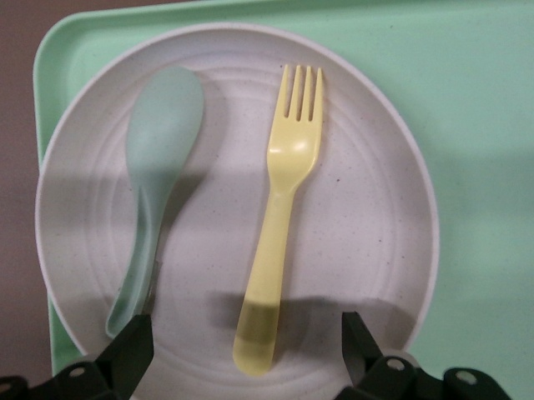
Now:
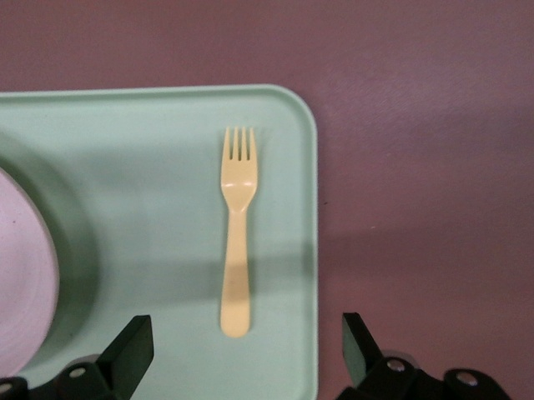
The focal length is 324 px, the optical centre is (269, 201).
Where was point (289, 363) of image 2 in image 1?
out of view
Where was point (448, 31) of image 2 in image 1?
out of view
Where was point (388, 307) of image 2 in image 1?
out of view
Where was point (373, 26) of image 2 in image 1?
out of view
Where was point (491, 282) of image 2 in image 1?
out of view
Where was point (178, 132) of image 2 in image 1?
out of view
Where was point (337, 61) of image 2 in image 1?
out of view
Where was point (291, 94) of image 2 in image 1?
out of view
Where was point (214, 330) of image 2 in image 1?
out of view
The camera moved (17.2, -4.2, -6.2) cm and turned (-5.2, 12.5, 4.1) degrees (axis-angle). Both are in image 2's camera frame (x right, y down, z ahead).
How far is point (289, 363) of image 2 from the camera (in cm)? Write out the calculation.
Same point in image 1: out of view, so can't triangulate
Estimated depth ≈ 25.8 cm
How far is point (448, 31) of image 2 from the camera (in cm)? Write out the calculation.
Same point in image 1: out of view, so can't triangulate
Estimated depth ≈ 21.8 cm
